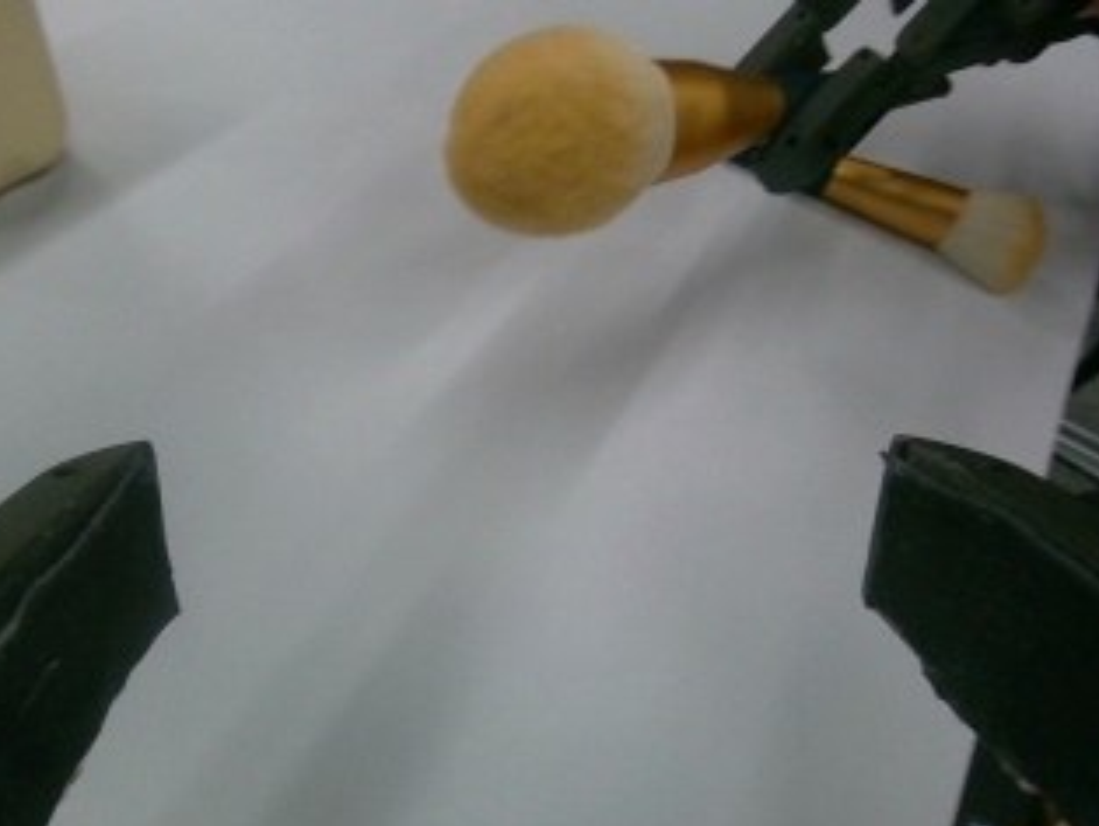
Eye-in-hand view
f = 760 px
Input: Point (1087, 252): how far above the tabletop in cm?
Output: Roughly 0.0 centimetres
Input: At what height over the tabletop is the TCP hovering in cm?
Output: Roughly 7.7 centimetres
